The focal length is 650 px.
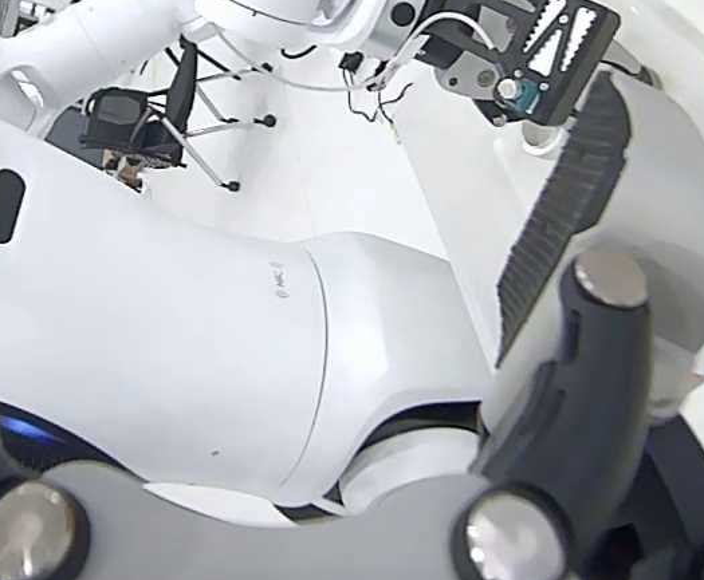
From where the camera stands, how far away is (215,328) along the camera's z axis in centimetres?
50.0

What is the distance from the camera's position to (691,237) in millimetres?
84

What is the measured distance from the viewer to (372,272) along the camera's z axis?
581mm

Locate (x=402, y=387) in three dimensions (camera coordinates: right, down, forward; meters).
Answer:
(0.032, 0.075, 0.548)

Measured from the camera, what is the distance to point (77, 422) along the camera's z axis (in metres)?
0.447

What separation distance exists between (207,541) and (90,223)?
1.513 ft

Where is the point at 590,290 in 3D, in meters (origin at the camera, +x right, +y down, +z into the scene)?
(0.026, 0.000, 0.078)

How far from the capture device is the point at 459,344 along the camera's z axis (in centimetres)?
58.4

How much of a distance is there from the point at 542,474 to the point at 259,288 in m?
0.477

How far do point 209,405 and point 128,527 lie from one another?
0.443 m

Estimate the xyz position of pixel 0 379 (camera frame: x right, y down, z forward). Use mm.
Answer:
(-222, 58, 408)

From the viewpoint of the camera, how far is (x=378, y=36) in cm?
37.2

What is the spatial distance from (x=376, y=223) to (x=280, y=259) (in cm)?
186.4

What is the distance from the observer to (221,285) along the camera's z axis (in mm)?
519

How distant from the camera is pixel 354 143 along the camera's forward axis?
267.6 centimetres

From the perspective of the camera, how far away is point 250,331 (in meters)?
0.514
